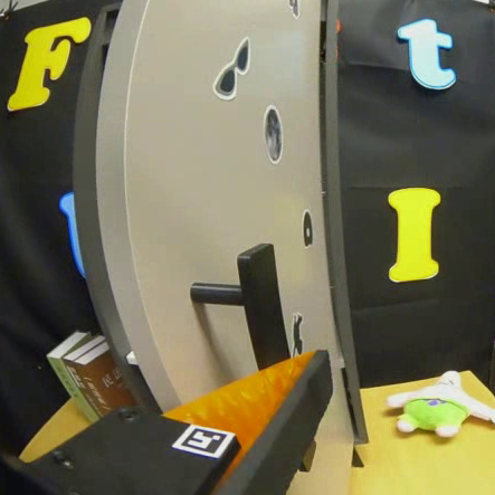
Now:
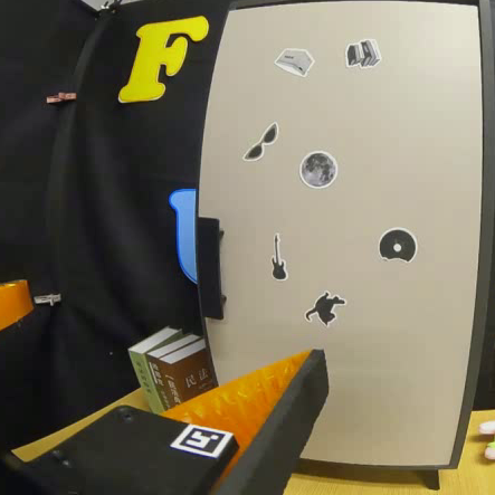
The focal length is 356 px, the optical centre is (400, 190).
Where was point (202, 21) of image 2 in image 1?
[85, 22]
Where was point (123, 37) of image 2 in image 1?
[13, 44]
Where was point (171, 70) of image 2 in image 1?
[55, 74]
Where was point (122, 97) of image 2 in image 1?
[10, 106]
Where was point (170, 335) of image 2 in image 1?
[80, 338]
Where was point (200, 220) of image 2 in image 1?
[81, 217]
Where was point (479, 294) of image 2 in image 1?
[337, 265]
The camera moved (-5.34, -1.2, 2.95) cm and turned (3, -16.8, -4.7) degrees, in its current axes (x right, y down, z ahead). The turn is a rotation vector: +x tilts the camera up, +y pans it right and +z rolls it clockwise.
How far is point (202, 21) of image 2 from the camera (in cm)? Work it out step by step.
Match in image 1: (85, 22)
Lens distortion: too large to triangulate
Depth ≈ 75.3 cm
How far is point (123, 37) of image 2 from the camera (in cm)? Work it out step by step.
Match in image 1: (13, 44)
Lens distortion: too large to triangulate
Depth ≈ 68.4 cm
